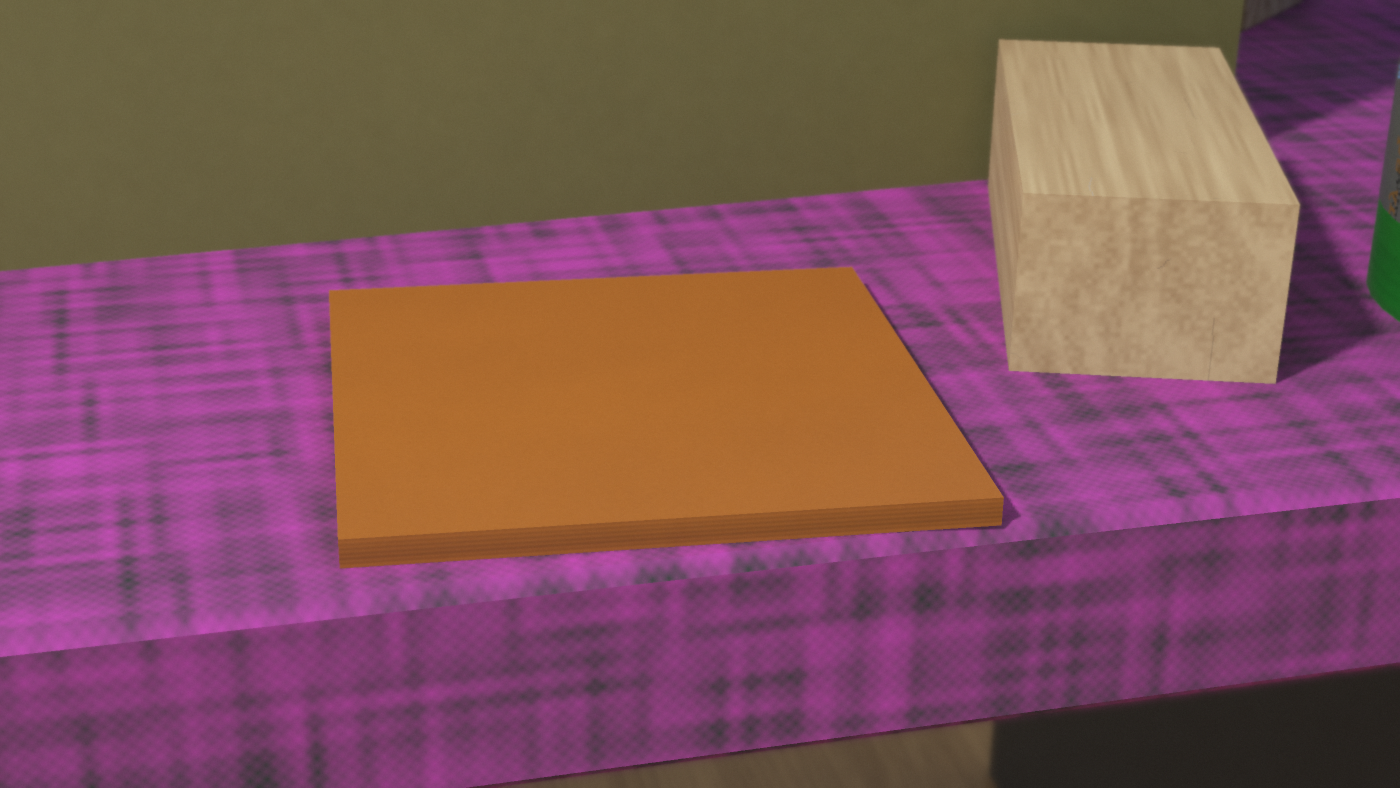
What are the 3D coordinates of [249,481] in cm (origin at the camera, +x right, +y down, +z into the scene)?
(-5.9, 1.1, 28.2)

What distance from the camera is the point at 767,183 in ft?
1.272

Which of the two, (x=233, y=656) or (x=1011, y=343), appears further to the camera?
(x=1011, y=343)

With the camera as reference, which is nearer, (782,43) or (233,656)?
(233,656)

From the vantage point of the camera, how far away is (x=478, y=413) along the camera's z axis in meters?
0.293

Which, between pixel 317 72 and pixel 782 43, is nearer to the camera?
pixel 317 72

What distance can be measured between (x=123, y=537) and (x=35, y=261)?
3.92 inches

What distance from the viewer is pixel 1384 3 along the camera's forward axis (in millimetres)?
533

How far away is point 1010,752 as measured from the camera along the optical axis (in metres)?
1.465

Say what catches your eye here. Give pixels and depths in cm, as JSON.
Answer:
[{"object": "block", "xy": [1136, 214], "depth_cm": 30.8}]

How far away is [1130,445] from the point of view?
0.974ft

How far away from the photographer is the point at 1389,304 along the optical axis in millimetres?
343

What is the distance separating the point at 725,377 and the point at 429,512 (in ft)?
0.186

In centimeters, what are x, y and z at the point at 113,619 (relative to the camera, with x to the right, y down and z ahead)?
(-6.8, 2.6, 24.9)

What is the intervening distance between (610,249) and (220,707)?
132 millimetres

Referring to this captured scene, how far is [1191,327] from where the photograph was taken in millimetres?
315

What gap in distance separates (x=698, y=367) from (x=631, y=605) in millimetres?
55

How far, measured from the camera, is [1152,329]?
31.5cm
